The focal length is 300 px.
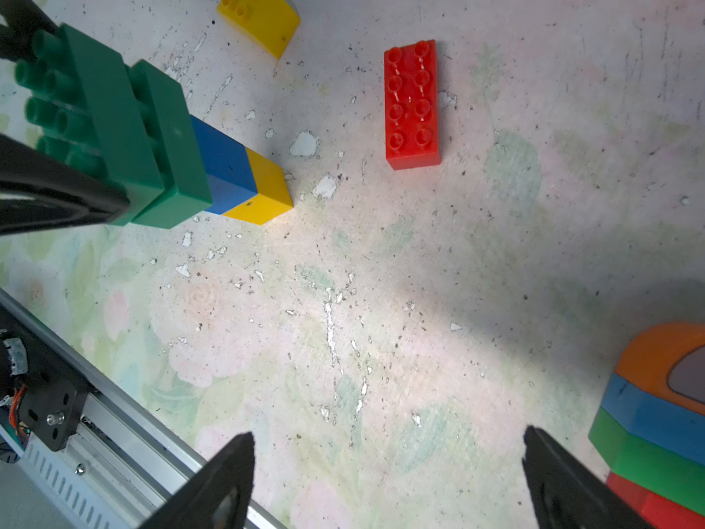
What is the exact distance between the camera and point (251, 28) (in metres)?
0.225

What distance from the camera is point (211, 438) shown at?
0.250 m

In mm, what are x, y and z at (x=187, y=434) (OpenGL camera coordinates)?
(-135, -132, -260)

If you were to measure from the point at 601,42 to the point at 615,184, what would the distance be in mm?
76

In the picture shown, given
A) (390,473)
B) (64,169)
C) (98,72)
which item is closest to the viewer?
(64,169)

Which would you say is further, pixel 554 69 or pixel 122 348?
pixel 122 348

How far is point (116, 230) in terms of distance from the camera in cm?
29.9

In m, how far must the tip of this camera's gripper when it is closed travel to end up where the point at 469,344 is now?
0.106

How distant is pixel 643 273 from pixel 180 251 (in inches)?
12.78

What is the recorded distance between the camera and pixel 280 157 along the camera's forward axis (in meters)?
0.235

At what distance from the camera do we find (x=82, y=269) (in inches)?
12.39

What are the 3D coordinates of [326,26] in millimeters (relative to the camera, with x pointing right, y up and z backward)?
(-18, 162, -225)

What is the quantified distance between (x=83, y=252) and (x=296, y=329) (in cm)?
24.1

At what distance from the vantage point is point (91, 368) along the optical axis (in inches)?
12.01

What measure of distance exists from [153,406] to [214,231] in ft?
0.505

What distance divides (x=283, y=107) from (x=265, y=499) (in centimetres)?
27.7

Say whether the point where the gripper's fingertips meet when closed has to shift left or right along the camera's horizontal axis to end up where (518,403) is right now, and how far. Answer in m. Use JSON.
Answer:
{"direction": "right", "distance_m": 0.089}

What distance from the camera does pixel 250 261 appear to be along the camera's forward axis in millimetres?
242

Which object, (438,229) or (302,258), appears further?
(302,258)

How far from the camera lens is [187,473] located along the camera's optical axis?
0.258 meters

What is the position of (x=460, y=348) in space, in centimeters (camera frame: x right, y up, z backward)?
(6.8, -4.9, -18.0)

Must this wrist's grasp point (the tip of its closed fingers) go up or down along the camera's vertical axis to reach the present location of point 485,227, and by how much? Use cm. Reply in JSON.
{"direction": "up", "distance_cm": 7.4}

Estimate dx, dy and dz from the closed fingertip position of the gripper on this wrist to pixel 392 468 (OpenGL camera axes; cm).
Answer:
(1.7, -7.3, -10.0)

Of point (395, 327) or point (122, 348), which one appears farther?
point (122, 348)

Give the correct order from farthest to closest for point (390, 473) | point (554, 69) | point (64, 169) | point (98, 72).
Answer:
1. point (390, 473)
2. point (554, 69)
3. point (98, 72)
4. point (64, 169)

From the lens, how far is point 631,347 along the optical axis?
14.4 cm

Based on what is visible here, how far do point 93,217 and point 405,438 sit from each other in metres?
0.191
